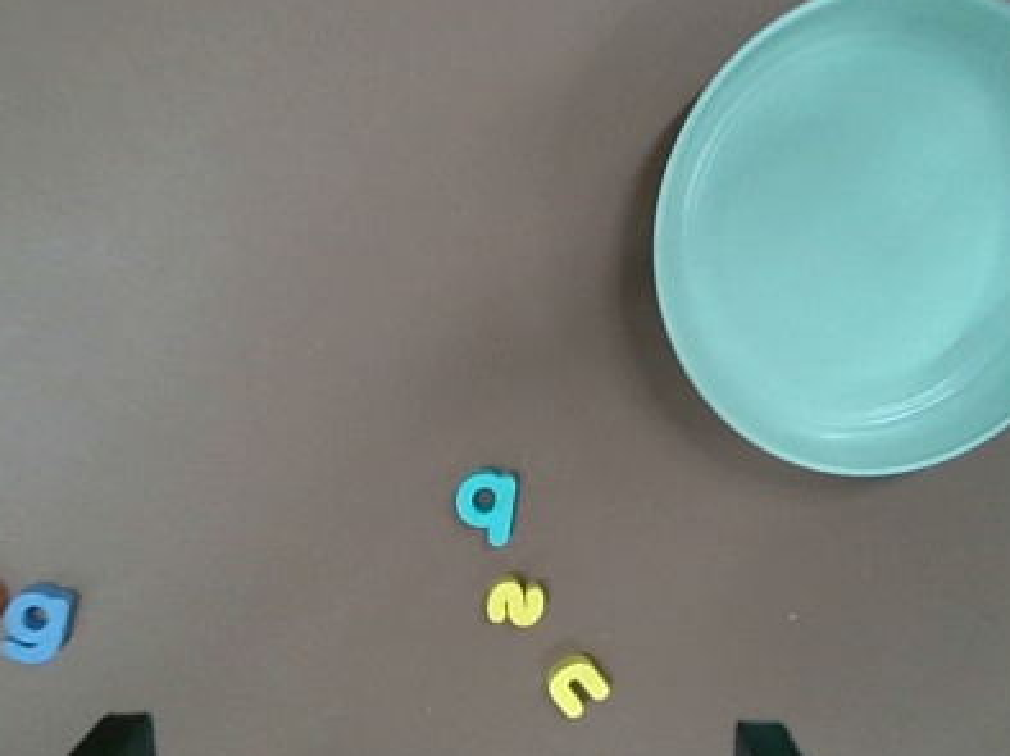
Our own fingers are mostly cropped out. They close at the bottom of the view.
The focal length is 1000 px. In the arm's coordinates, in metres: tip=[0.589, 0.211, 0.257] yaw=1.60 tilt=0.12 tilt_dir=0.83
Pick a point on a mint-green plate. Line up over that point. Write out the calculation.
Mint-green plate: at (888, 219)
Going straight down, the gripper lands at: (431, 402)
Gap right in the image ~ 0.193 m
Gap up in the image ~ 0.074 m
Image right, in the arm's axes = (cos(yaw), sin(yaw)) = (cos(1.60), sin(1.60)) = (-0.029, 1.000)
Image up, in the arm's axes = (-sin(yaw), cos(yaw)) = (-1.000, -0.029)
Move = gap right * image right + gap up * image up = 0.193 * (-0.029, 1.000) + 0.074 * (-1.000, -0.029) = (-0.080, 0.191) m
New position = tip + move = (0.589, 0.211) + (-0.080, 0.191) = (0.509, 0.402) m
Distance to move = sqrt((-0.080)**2 + 0.191**2) = 0.207 m
Already lined up (within 0.02 m)? 0.207 >= 0.02, so no
